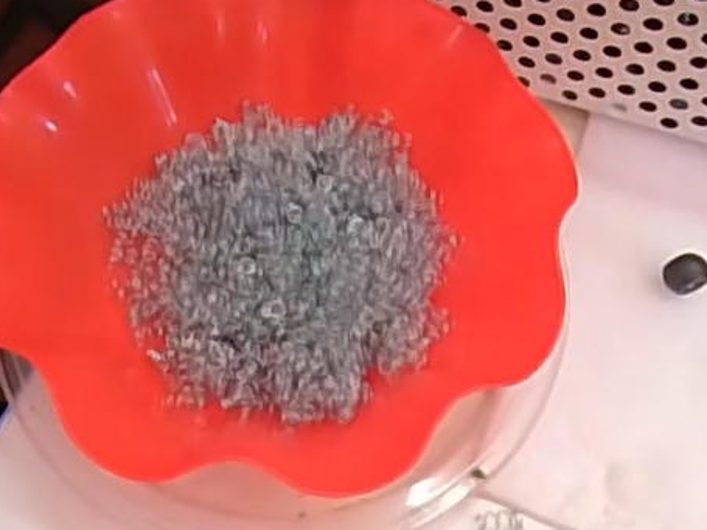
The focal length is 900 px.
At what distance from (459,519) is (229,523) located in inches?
3.44

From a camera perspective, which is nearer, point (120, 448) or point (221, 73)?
point (120, 448)

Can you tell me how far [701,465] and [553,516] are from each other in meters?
0.061

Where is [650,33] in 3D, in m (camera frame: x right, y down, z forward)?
(0.120, -0.095, 0.376)

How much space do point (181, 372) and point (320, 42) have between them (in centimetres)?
15.8

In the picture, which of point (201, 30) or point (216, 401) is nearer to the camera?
point (216, 401)

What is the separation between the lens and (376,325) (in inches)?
13.97

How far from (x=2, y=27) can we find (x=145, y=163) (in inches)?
7.90

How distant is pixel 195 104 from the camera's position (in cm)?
40.6

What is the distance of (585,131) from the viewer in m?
0.437

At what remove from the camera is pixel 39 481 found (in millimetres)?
343

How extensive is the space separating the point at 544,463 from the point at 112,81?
0.238 m

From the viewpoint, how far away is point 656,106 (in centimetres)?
41.5

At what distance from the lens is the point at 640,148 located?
16.91 inches

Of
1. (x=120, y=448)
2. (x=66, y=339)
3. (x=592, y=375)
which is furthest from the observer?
(x=592, y=375)

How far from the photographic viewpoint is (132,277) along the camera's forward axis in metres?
0.381

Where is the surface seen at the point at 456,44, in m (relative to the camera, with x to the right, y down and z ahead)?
(0.043, -0.093, 0.382)

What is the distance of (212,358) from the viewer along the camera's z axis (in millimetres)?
354

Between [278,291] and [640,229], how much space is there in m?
0.162

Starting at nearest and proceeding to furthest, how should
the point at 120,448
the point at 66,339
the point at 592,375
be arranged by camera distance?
the point at 120,448, the point at 66,339, the point at 592,375

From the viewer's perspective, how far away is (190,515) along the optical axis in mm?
349

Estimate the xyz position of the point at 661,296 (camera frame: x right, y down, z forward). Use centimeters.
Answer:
(12.8, 1.3, 39.1)

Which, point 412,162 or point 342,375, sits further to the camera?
point 412,162
